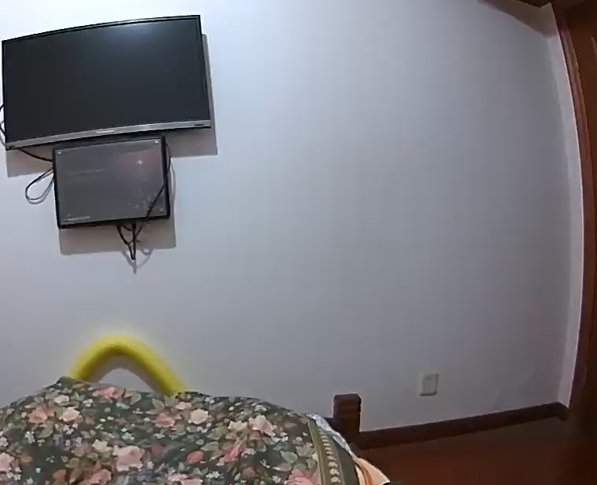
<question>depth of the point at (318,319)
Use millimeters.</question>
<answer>1847 millimeters</answer>
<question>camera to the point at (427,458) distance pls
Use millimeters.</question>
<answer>1841 millimeters</answer>
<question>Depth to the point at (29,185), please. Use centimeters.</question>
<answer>156.8 centimeters</answer>
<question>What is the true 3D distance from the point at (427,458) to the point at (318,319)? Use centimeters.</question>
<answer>75.3 centimeters</answer>
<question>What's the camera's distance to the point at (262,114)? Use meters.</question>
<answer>1.771 meters</answer>
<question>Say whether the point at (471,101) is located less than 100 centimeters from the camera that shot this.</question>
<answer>no</answer>
